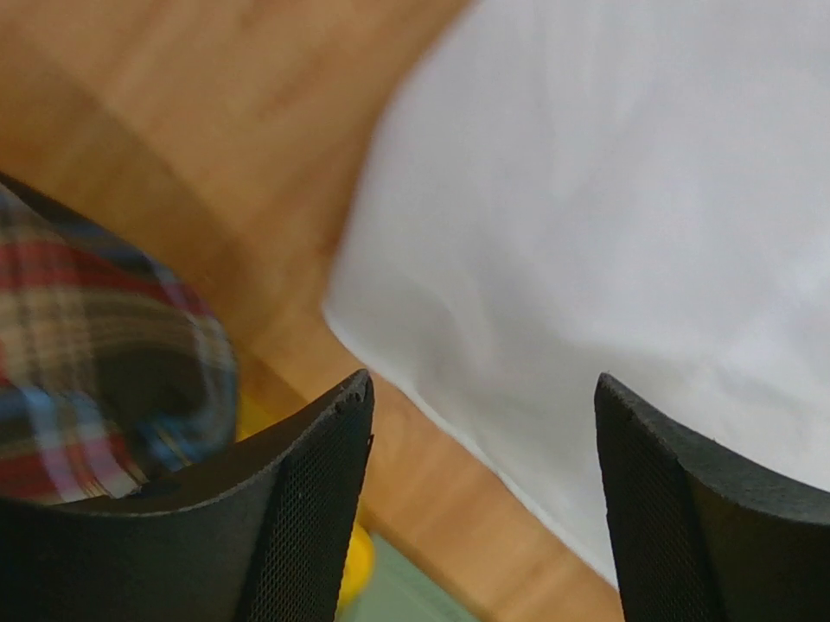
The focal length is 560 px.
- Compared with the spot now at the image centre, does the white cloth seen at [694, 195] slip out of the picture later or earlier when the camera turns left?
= earlier
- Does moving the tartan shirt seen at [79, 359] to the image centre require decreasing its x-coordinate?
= no
